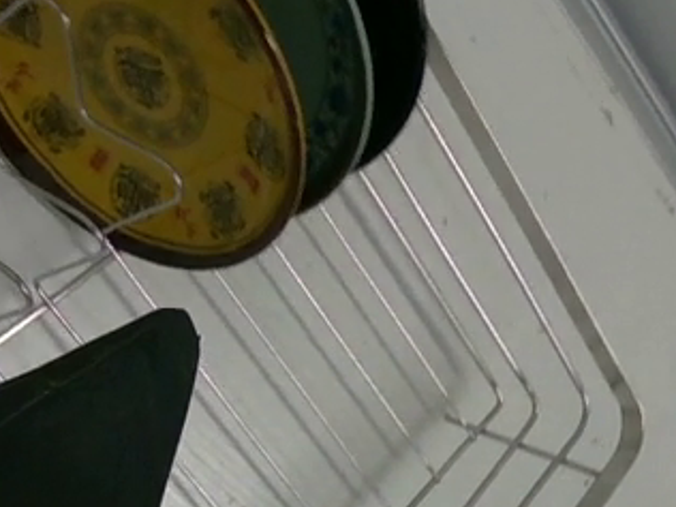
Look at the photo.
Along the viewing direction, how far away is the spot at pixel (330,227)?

About 42.9 cm

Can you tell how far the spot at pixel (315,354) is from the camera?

About 42.4 cm

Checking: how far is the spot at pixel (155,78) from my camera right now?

About 29.8 cm

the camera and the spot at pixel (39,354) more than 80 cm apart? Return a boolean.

False

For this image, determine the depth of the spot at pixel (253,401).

About 40.7 cm

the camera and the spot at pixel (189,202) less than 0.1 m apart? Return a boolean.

False

